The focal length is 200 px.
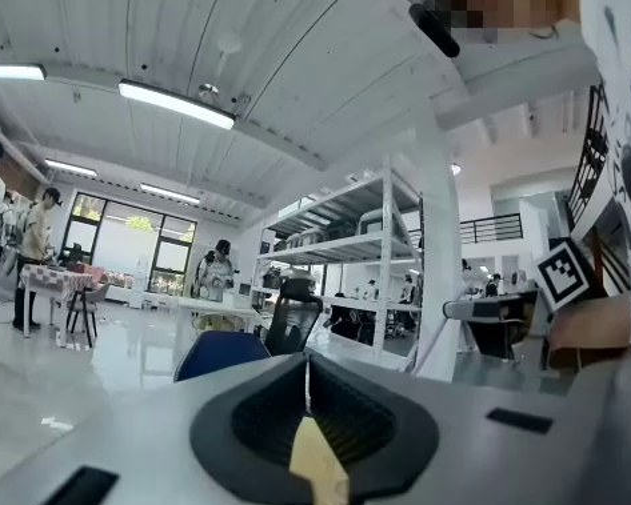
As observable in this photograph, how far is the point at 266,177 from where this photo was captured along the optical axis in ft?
11.552

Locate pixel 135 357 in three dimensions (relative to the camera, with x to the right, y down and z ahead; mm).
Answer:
(-2100, 1247, 1697)

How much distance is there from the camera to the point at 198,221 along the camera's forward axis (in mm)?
4570

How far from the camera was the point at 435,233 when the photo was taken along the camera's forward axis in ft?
4.533

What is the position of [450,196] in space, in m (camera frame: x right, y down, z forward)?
(1.025, -0.425, 1.361)

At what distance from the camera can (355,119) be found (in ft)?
6.703

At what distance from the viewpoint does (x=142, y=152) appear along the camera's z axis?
260.9 cm

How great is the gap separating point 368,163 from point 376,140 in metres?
0.334

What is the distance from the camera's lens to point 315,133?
234.4 centimetres

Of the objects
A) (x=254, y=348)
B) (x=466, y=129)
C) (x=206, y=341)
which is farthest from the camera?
(x=466, y=129)

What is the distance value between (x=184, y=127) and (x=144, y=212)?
2.929 meters

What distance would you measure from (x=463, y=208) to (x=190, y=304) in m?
8.609

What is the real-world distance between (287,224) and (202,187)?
2349mm

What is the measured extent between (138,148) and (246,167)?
1958mm

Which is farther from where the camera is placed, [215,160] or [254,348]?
[215,160]

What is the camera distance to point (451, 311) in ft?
0.885

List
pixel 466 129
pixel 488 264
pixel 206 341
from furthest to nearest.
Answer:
pixel 488 264, pixel 466 129, pixel 206 341

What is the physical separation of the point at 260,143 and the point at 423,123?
1.819 meters

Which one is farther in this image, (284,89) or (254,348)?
(284,89)

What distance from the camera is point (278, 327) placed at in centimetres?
152.5

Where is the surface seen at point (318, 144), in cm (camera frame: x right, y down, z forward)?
(4.7, -146.3, 254.3)

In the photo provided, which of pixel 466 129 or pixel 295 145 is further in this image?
pixel 466 129

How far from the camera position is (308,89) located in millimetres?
1705
